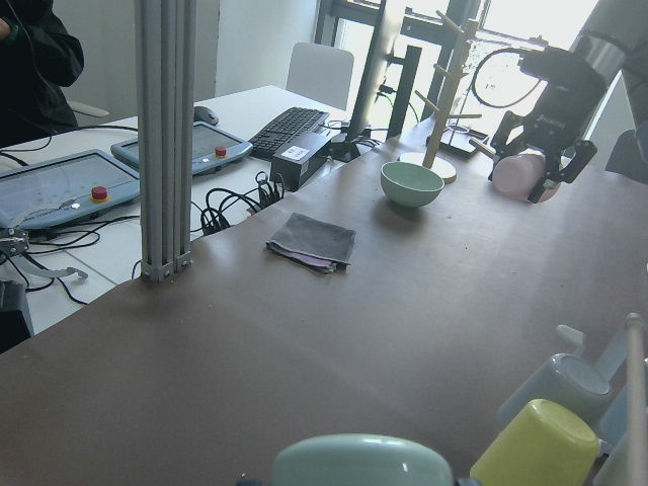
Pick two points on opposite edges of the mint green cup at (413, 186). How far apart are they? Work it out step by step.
Actual span: about 11.8 cm
Opposite edges: (381, 179), (439, 192)
Span in pixels = sqrt((439 - 381)^2 + (192 - 179)^2) = 59 px
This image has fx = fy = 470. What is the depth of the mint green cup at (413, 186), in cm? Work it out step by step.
Distance from the camera = focal length * actual span / span in pixels = 470 * 11.8 / 59 = 94.0 cm
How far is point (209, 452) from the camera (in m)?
0.460
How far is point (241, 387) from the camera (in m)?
0.530
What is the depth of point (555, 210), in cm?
109.3
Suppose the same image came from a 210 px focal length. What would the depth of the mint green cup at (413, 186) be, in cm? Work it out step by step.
Distance from the camera = focal length * actual span / span in pixels = 210 * 11.8 / 59 = 42.0 cm
